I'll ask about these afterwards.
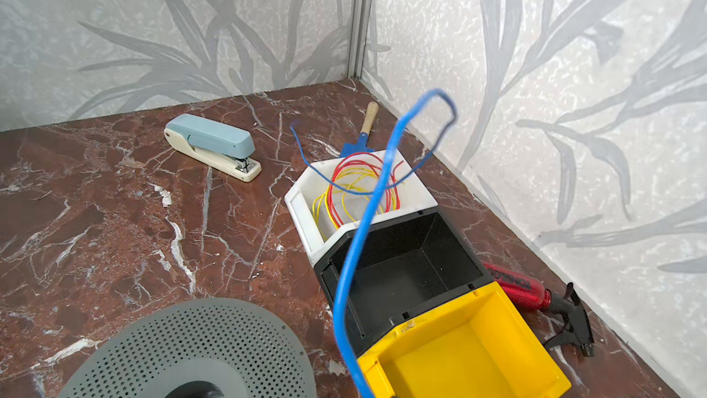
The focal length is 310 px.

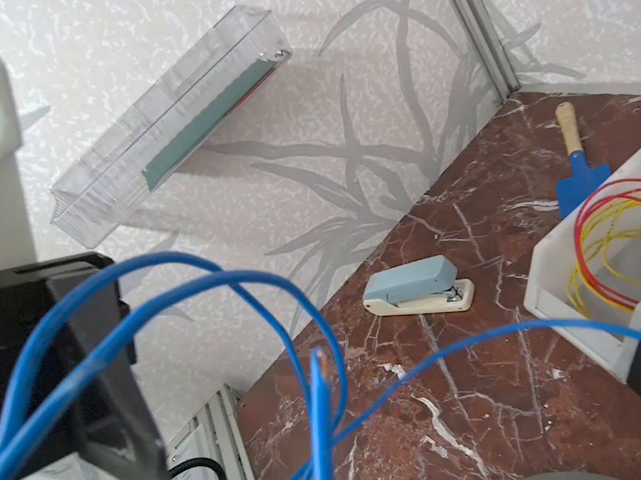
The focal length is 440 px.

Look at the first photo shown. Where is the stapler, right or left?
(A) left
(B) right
(A)
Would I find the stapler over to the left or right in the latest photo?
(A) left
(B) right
(B)
